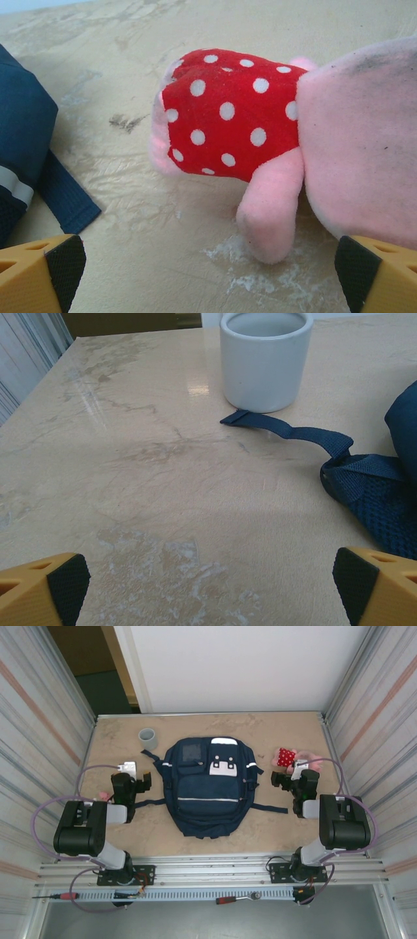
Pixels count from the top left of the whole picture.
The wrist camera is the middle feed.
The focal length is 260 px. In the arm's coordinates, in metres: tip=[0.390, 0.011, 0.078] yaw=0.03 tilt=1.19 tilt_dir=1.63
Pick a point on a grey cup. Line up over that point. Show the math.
Grey cup: pixel (264, 358)
Going straight down, the gripper lands at: (221, 611)
Offset right in the image ≈ 0.044 m
Offset up in the image ≈ 0.172 m
Image right, in the arm's axes = (cos(yaw), sin(yaw)) = (cos(0.03), sin(0.03)) = (1.000, 0.030)
Image up, in the arm's axes = (-sin(yaw), cos(yaw)) = (-0.030, 1.000)
Move = offset right * image right + offset up * image up = 0.044 * (1.000, 0.030) + 0.172 * (-0.030, 1.000) = (0.039, 0.173) m
Target = tip + move = (0.390, 0.011) + (0.039, 0.173) = (0.429, 0.184) m
Length of the move = sqrt(0.039^2 + 0.173^2) = 0.177 m
Lined up to begin with (within 0.02 m)? 0.177 >= 0.02, so no
